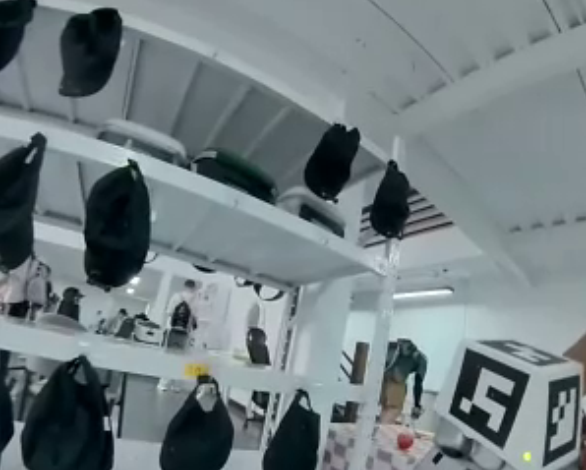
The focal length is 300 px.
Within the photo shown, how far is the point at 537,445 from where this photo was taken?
0.110m

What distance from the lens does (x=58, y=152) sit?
1.818 feet

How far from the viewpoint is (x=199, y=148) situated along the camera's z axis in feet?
4.177

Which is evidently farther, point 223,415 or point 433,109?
point 433,109

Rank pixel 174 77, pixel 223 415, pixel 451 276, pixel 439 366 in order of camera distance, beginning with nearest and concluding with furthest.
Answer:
pixel 223 415 < pixel 174 77 < pixel 439 366 < pixel 451 276

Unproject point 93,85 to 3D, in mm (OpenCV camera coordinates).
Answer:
(-436, -373, 613)

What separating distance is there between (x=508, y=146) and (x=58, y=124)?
281.4 centimetres

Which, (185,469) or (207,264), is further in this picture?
(207,264)

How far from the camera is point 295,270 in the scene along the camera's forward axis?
1186mm

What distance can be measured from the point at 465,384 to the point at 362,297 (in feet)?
17.624

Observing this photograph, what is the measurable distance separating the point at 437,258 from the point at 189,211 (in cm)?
380.3

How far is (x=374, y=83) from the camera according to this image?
2.049 meters

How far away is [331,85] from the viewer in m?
1.892

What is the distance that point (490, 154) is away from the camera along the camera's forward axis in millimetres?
2294

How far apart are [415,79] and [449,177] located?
0.984 m

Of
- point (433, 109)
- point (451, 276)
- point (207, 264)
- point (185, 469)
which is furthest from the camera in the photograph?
point (451, 276)

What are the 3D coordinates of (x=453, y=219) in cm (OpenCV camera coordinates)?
(152.1, -21.3, 278.9)

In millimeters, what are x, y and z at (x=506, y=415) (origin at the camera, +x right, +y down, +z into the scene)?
(131, 96, 134)

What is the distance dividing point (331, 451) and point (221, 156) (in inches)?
54.27

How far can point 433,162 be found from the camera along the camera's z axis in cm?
246.1

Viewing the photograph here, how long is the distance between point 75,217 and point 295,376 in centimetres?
98.4

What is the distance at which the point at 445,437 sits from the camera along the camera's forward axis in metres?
0.167

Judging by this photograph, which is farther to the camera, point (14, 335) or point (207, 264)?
point (207, 264)
